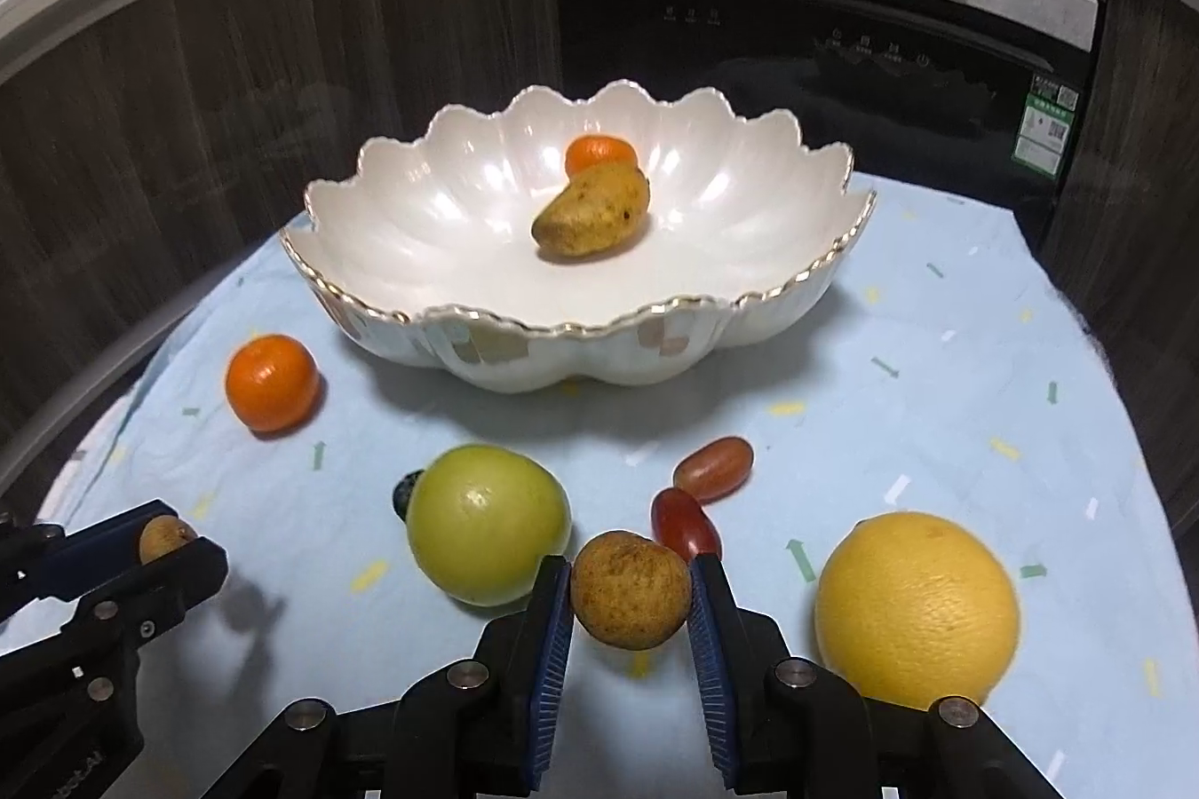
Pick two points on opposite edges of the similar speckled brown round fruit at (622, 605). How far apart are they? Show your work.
Real size: about 2.2 cm
Opposite edges: (608, 643), (649, 540)
Size in pixels = sqrt((649 - 608)^2 + (643 - 540)^2) = 111 px
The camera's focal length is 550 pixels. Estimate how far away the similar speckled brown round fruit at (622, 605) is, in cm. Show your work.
Depth = focal length * real size / size in pixels = 550 * 2.2 / 111 = 10.9 cm
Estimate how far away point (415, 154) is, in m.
0.299
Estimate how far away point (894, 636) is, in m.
0.107
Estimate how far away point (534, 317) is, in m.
0.251
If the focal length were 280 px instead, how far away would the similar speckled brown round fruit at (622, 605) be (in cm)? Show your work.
Depth = focal length * real size / size in pixels = 280 * 2.2 / 111 = 5.5 cm
